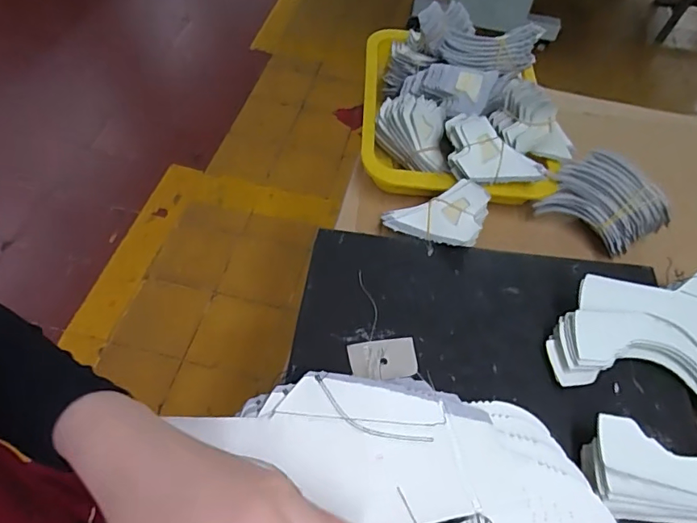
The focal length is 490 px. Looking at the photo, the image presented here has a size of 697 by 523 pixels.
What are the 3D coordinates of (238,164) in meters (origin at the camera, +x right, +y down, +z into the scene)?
(-0.324, -0.285, 1.445)

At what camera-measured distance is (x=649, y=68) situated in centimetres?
196.1

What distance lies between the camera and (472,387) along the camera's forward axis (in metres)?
0.38

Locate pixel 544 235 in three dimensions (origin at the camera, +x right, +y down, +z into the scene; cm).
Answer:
(19.5, -2.6, 49.7)

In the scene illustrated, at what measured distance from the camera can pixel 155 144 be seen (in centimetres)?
199.6

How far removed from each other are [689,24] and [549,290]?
6.622 feet

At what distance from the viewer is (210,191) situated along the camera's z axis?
1384 mm

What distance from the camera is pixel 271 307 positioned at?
1.24 m

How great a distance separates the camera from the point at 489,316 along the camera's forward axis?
1.359 ft

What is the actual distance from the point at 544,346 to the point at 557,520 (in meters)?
0.13

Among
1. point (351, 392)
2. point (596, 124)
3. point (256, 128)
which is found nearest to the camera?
point (351, 392)

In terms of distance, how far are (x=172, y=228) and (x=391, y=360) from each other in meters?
1.08

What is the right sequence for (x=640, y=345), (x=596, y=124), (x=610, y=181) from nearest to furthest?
(x=640, y=345) → (x=610, y=181) → (x=596, y=124)

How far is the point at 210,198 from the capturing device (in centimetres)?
137.7

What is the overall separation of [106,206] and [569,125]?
46.96 inches

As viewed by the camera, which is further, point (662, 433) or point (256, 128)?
point (256, 128)

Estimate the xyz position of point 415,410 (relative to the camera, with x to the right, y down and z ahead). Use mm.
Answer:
(45, 102, 338)

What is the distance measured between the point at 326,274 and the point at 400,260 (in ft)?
0.22

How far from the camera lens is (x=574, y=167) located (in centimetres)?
46.8

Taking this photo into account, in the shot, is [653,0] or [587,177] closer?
[587,177]

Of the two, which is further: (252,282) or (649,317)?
(252,282)

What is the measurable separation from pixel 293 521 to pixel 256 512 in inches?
0.70

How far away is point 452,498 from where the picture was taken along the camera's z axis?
0.31 meters
